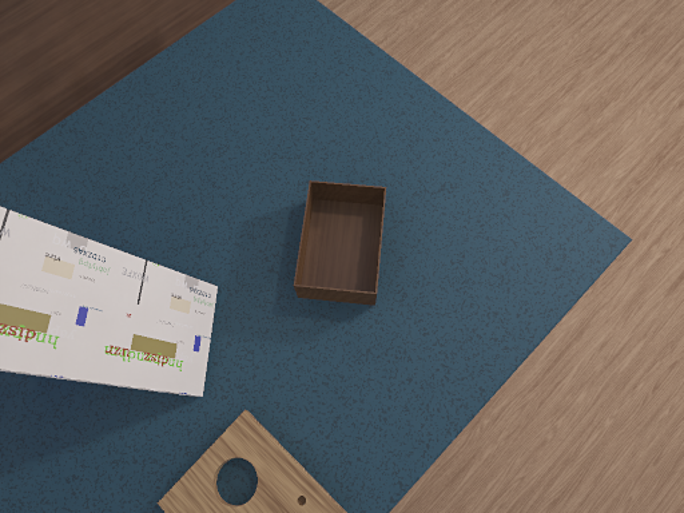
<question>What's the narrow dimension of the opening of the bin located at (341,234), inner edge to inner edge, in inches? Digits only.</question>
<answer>3.0</answer>
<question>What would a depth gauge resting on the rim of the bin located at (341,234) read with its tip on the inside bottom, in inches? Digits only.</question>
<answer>1.5</answer>
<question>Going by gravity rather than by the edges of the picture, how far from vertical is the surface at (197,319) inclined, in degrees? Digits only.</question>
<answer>32</answer>
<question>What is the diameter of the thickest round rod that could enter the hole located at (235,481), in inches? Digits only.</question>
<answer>1.5</answer>
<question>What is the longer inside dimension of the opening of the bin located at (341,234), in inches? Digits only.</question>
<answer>4.3</answer>
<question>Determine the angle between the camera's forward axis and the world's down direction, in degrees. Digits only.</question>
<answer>21</answer>
